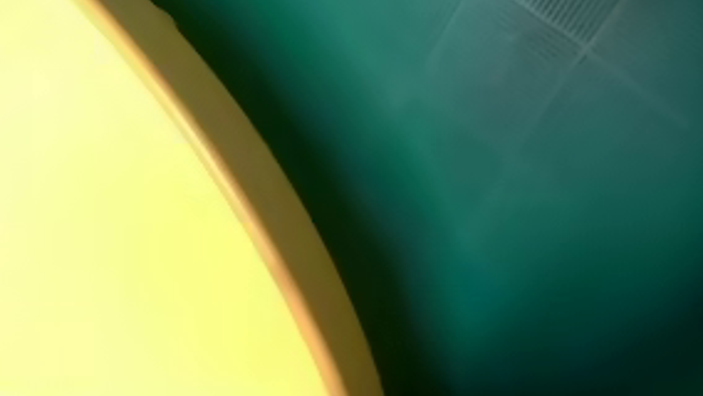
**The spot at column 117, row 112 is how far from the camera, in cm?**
about 9.6cm

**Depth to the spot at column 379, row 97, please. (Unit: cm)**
about 8.5cm

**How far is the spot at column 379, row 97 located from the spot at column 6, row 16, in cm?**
about 4.7cm

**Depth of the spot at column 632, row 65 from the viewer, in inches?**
about 2.9in

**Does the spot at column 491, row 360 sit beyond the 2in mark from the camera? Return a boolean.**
true

